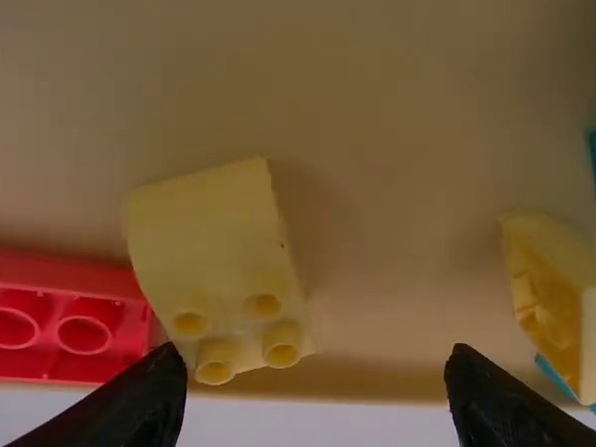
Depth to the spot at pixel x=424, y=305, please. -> 4.8 inches
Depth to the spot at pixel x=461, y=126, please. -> 3.6 inches
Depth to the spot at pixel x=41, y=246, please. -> 3.8 inches
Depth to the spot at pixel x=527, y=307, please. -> 4.5 inches
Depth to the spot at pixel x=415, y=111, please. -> 3.5 inches
